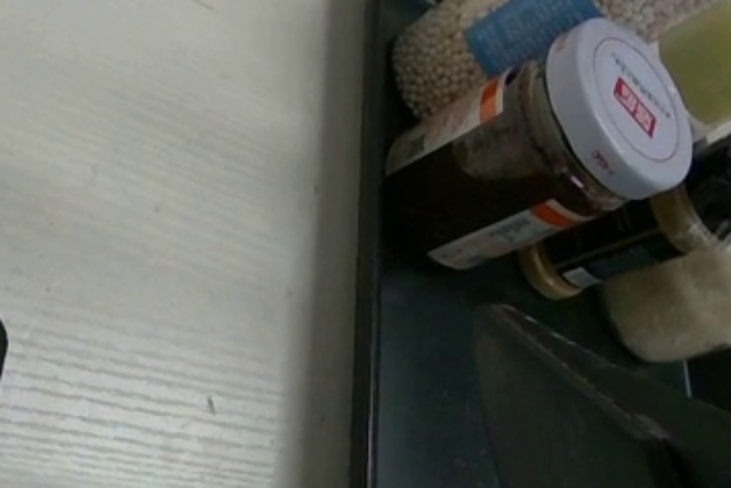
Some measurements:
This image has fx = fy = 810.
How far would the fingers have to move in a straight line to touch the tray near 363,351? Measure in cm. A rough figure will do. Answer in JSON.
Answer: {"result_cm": 12}
